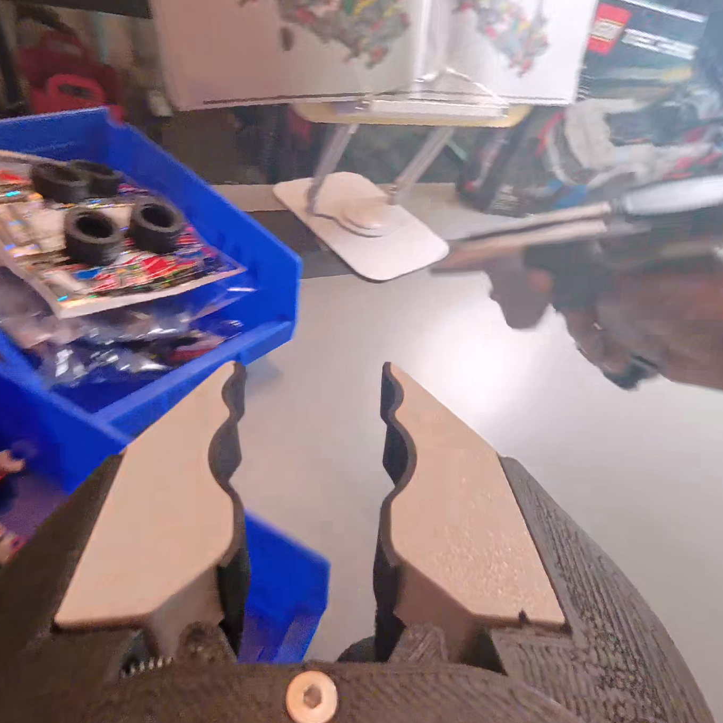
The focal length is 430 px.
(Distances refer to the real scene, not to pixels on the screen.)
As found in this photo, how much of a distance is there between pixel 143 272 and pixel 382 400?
283 mm

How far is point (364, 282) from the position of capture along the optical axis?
1.747 feet

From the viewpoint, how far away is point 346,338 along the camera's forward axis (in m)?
0.459

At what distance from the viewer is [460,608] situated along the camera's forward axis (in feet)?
0.204

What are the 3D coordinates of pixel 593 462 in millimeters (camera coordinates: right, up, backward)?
(224, -104, -441)

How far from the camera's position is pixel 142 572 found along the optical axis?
0.062 meters

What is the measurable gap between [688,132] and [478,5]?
43.1 centimetres

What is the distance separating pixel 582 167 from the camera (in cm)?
71.9

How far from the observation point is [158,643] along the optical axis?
56mm

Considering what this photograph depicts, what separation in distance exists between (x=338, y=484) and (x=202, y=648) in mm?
297

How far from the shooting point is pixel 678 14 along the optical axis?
0.601m

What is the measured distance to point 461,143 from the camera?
0.792 m

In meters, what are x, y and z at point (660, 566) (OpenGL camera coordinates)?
(0.253, -0.179, -0.381)

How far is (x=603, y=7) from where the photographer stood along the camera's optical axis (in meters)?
0.574

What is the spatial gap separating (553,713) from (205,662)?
0.140ft

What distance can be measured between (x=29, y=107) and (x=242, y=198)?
1.558 meters

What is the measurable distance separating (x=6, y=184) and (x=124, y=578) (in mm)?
395

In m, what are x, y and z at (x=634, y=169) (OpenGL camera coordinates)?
(0.407, 0.283, -0.743)
